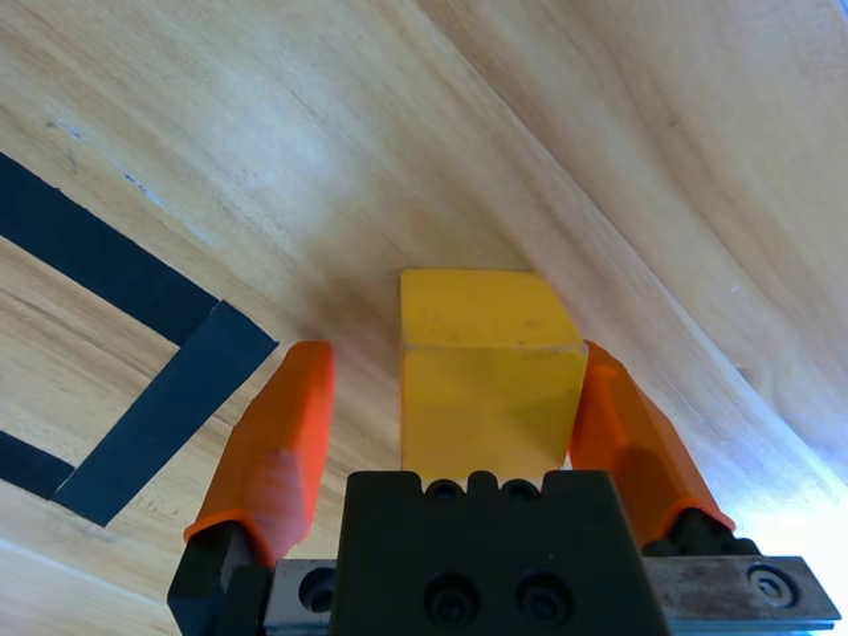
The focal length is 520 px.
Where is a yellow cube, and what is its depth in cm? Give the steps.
Pixel: (493, 370)
Endpoints: (402, 375), (583, 375)
Span in the image = 583 - 402 = 181 px
Actual span ≈ 4.0 cm
Distance = focal length · actual span / span in the image = 520 · 4.0 / 181 = 11.5 cm
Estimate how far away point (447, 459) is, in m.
0.12
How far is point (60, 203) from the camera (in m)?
0.12
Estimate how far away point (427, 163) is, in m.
0.13
